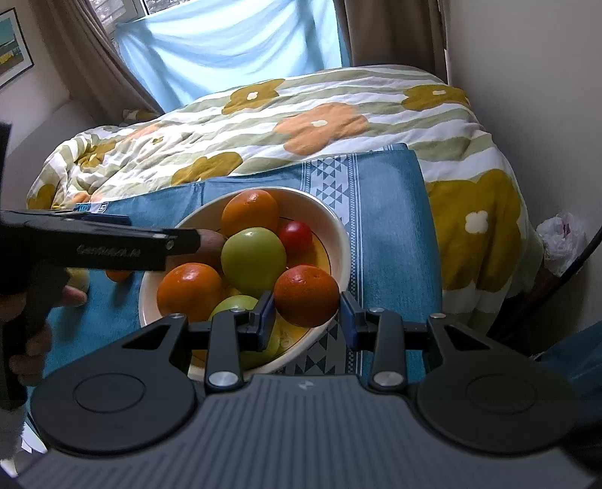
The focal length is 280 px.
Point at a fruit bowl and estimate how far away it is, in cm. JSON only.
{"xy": [297, 206], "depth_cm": 27.4}
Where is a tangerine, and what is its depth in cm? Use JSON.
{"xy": [306, 294], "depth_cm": 12.8}
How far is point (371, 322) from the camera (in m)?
0.102
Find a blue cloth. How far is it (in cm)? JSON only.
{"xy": [193, 50], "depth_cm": 128.7}
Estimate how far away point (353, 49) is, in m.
1.155
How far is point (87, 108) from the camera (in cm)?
132.3
